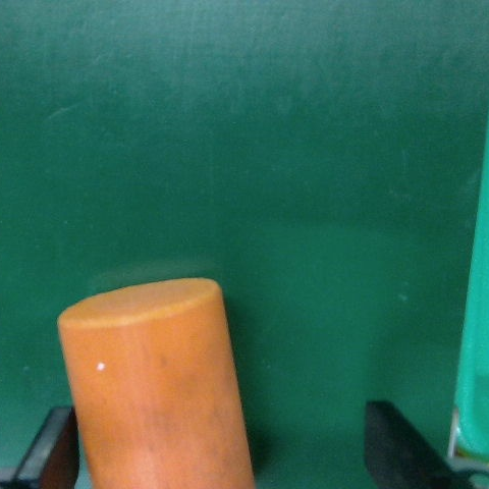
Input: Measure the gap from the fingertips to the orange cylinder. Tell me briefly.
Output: About 5.7 cm.
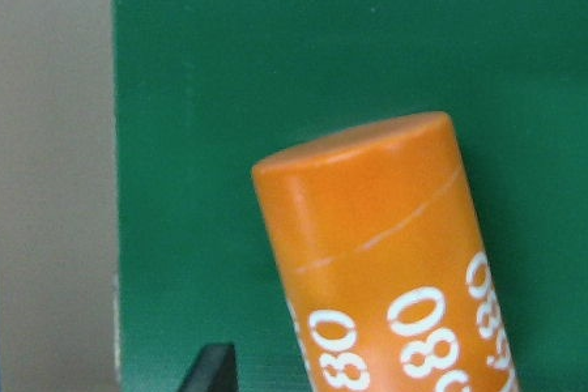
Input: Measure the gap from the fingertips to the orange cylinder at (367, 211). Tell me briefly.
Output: About 6.0 cm.
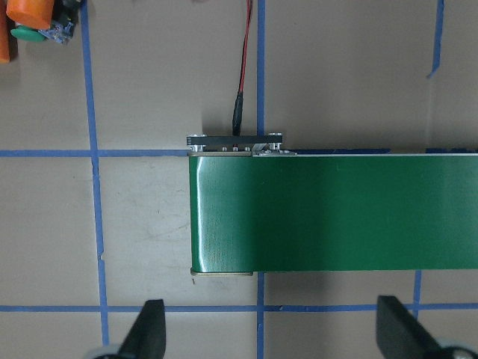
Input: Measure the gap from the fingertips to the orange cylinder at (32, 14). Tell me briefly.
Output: About 44.5 cm.
